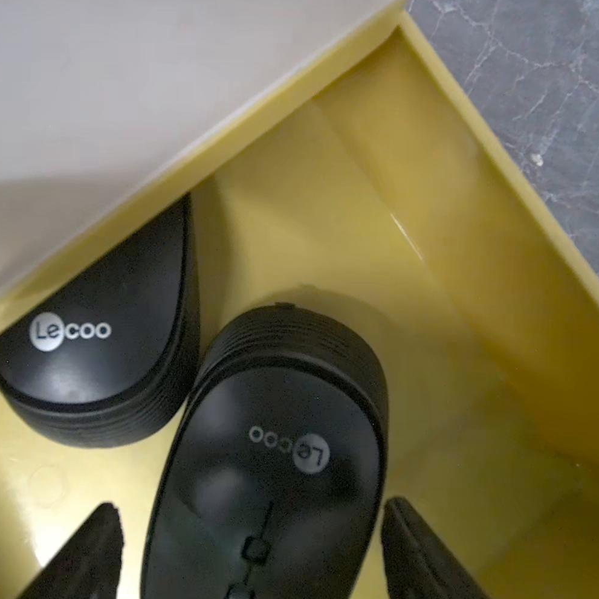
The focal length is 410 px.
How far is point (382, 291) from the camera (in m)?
0.137
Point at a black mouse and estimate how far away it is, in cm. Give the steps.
Location: (277, 466)
Edges: (168, 459), (374, 526)
Apparent size = √((374 - 168)² + (526 - 459)²) = 217 px
True size ≈ 5.0 cm
Distance from the camera = focal length × true size / apparent size = 410 × 5.0 / 217 = 9.4 cm
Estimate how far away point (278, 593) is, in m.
0.095
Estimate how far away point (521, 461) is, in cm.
13.0
